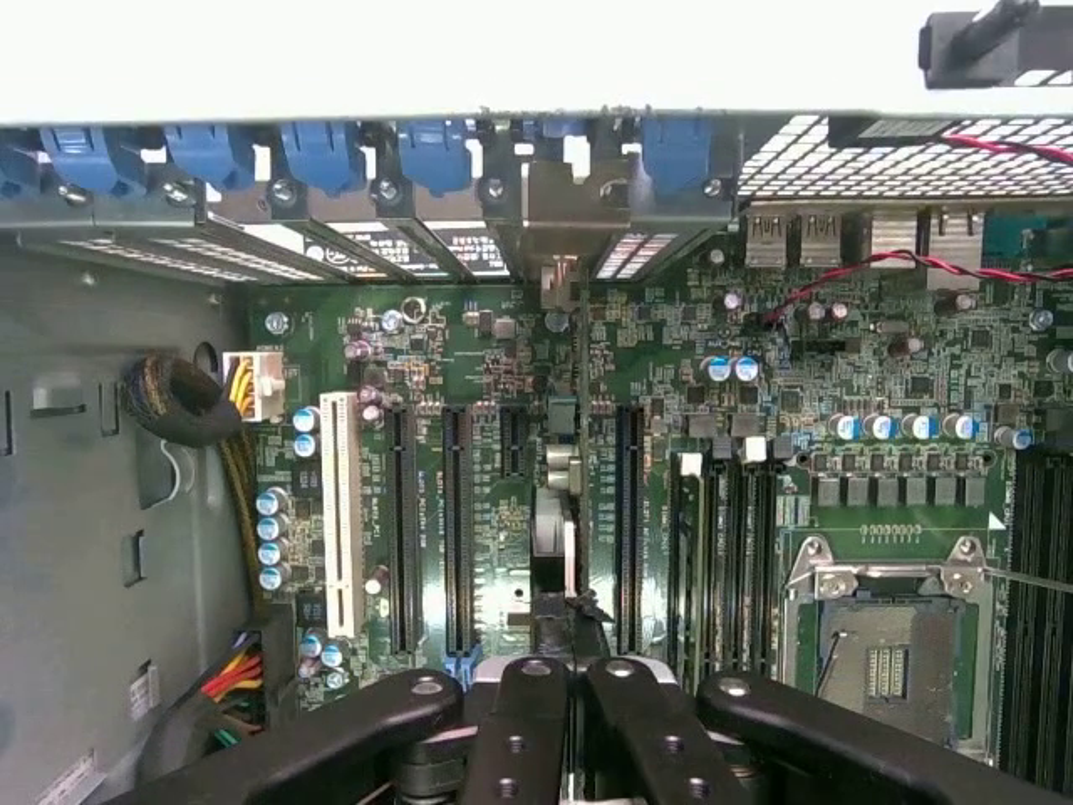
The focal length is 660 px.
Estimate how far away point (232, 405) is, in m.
0.202
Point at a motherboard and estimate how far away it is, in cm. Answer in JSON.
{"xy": [777, 495], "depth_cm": 23.5}
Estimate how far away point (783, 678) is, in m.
0.242
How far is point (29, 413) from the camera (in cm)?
14.6
